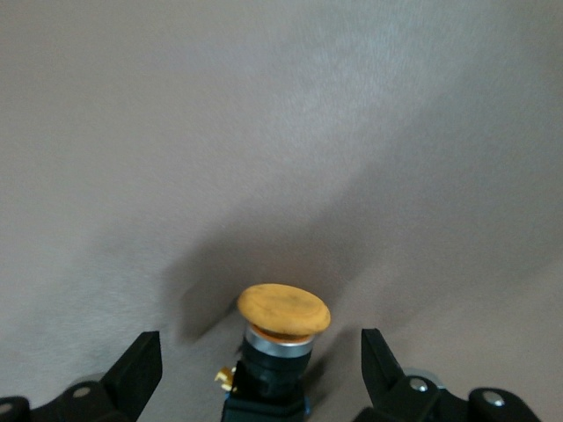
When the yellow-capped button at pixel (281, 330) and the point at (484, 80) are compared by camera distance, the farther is the point at (484, 80).
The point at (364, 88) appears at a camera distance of 15.2 centimetres.
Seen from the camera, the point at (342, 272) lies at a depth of 15.9 centimetres.
